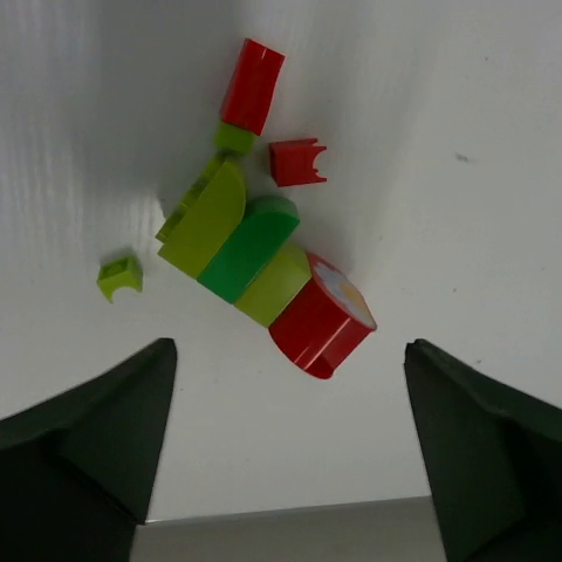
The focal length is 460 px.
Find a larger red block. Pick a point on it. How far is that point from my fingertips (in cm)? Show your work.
Where the fingertips would meet: pixel (289, 353), depth ~ 14.9 cm
Larger red block: pixel (246, 105), depth ~ 18.2 cm
Forward = object depth - fingertip depth = 18.2 - 14.9 = 3.3 cm
Right of the fingertips ~ -1.8 cm
Down from the fingertips ~ -9.3 cm
Total distance = sqrt(forward**2 + right**2 + down**2) = sqrt(3.3**2 + (-1.8)**2 + (-9.3)**2) = 10.0 cm
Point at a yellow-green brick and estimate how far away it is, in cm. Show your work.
Pixel: (285, 274)
Edge pixels: (261, 271), (293, 298)
Size in pixels = sqrt((293 - 261)**2 + (298 - 271)**2) = 42 px
True size ~ 1.8 cm
Depth = focal length * true size / size in pixels = 460 * 1.8 / 42 = 19.7 cm
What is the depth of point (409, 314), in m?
0.275
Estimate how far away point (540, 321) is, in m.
0.304
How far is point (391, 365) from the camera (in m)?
0.292
